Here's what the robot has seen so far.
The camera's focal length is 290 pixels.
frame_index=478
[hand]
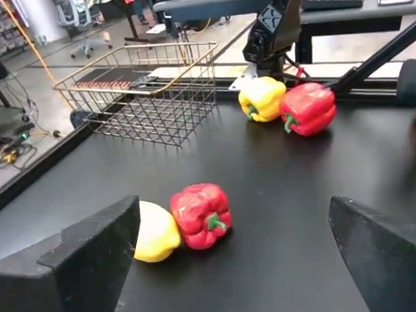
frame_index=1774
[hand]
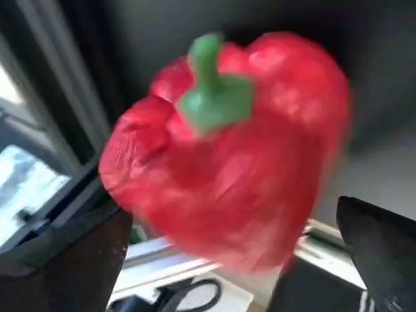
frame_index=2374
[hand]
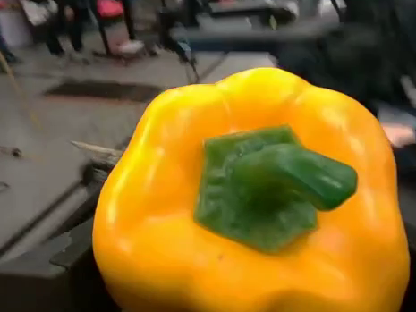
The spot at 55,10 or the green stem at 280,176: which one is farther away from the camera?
the spot at 55,10
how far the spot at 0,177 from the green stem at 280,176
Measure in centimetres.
256.1 centimetres
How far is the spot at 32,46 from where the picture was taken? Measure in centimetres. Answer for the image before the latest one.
15.0 centimetres
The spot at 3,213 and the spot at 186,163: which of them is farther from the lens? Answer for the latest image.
the spot at 3,213
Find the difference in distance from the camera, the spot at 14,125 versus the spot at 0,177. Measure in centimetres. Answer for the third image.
70.7 centimetres
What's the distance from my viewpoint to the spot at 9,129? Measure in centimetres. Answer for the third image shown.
274.8 centimetres
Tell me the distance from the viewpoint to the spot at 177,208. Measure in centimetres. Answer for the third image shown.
6.6 centimetres
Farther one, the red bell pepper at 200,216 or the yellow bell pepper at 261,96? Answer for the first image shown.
the yellow bell pepper
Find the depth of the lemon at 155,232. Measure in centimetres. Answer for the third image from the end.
32.0 centimetres
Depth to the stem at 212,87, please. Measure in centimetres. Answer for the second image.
7.3 centimetres
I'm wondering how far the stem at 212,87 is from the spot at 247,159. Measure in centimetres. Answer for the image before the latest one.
2.0 centimetres
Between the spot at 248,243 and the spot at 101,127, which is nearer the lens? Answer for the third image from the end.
the spot at 248,243
